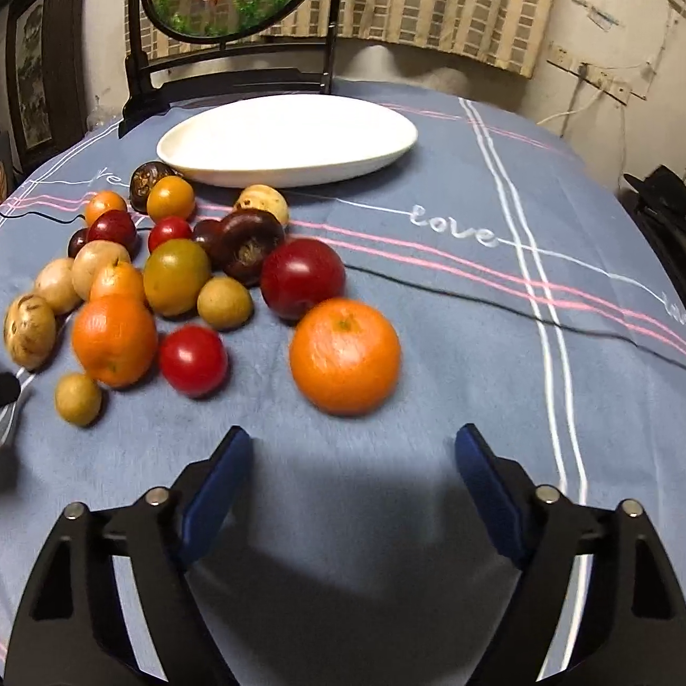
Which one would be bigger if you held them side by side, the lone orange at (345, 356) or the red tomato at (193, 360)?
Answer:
the lone orange
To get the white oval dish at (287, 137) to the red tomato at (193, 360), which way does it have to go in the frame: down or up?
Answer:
down
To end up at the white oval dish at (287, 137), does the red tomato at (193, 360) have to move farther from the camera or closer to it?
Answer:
farther
